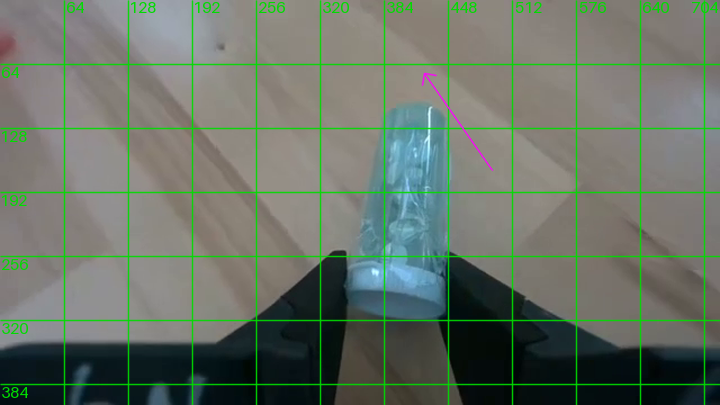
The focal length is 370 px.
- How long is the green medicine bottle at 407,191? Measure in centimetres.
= 6.5
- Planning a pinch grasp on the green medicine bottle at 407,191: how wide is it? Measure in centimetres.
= 2.5
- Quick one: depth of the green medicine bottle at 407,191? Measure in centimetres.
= 10.2
